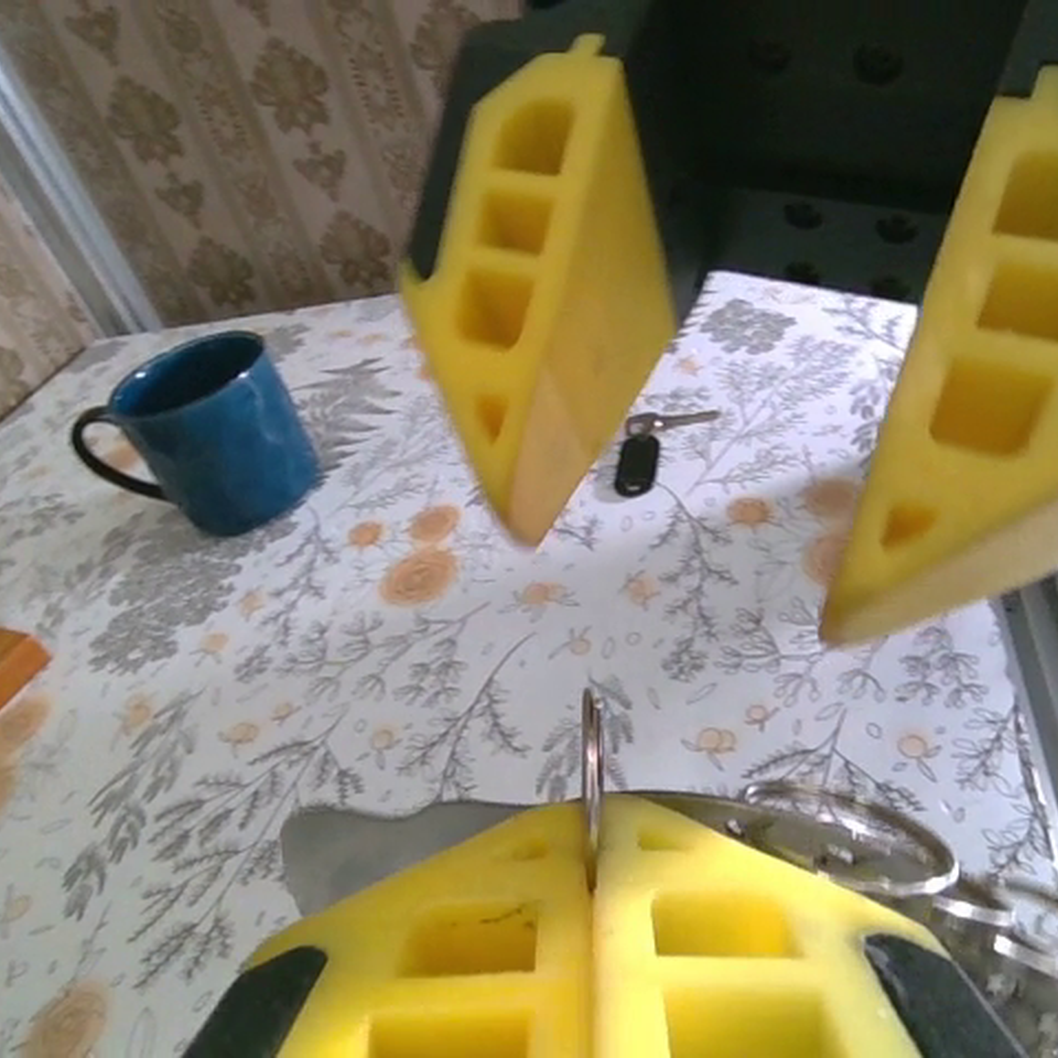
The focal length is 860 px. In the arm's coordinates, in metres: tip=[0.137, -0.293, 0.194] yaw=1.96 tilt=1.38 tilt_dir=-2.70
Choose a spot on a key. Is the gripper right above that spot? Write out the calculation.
Key: at (635, 455)
Where the gripper would land: below the image
Error right in the image ≈ -0.013 m
Error up in the image ≈ 0.332 m
Image right, in the arm's axes = (cos(yaw), sin(yaw)) = (cos(1.96), sin(1.96)) = (-0.379, 0.925)
Image up, in the arm's axes = (-sin(yaw), cos(yaw)) = (-0.925, -0.379)
Move = error right × image right + error up × image up = -0.013 × (-0.379, 0.925) + 0.332 × (-0.925, -0.379) = (-0.302, -0.138) m
New position = tip + move = (0.137, -0.293) + (-0.302, -0.138) = (-0.165, -0.431) m
Length of the move = √((-0.302)² + (-0.138)²) = 0.332 m
Lined up (within 0.02 m)? 0.332 ≥ 0.02, so no
